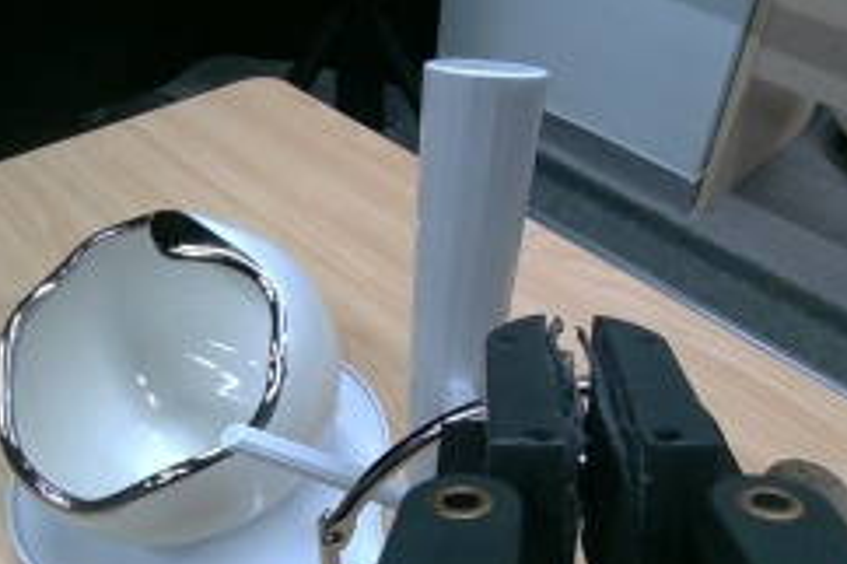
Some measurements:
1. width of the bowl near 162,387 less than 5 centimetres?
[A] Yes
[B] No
B
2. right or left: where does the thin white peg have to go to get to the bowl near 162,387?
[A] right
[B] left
B
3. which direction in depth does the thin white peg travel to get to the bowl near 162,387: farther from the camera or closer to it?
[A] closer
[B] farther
B
